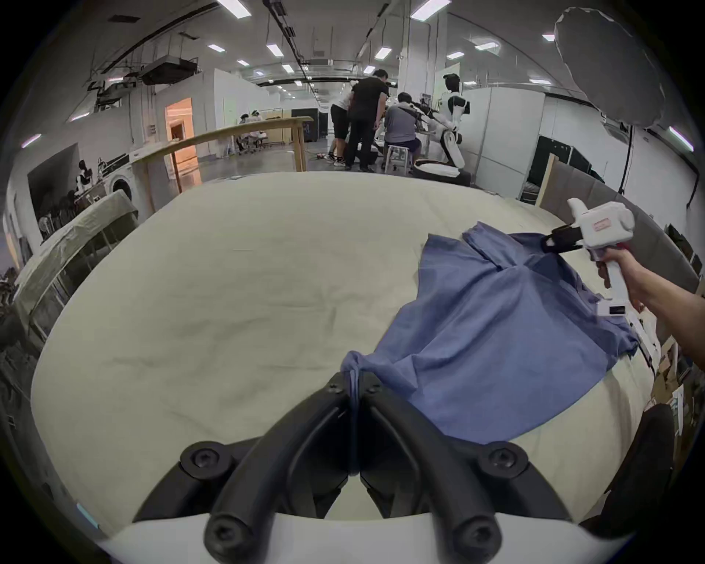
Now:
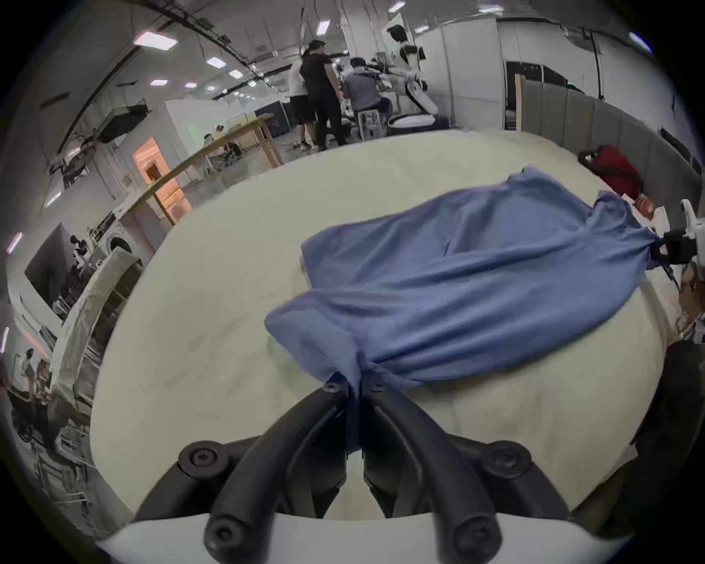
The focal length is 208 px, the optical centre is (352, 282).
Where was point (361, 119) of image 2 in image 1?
[390, 152]
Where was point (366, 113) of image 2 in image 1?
[395, 147]
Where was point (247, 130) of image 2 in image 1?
[283, 125]
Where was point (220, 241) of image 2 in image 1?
[233, 226]
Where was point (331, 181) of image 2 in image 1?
[364, 205]
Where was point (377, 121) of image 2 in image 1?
[404, 158]
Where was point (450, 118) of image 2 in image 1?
[472, 176]
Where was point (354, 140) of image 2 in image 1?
[377, 170]
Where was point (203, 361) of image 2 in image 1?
[187, 359]
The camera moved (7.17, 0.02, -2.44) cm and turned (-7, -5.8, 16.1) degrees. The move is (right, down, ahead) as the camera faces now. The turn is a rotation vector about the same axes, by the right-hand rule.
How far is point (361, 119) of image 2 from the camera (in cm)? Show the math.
Match in image 1: (390, 152)
Lens distortion: too large to triangulate
Depth by eye ~ 232.6 cm
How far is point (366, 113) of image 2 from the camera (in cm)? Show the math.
Match in image 1: (395, 147)
Lens distortion: too large to triangulate
Depth by eye ~ 220.7 cm
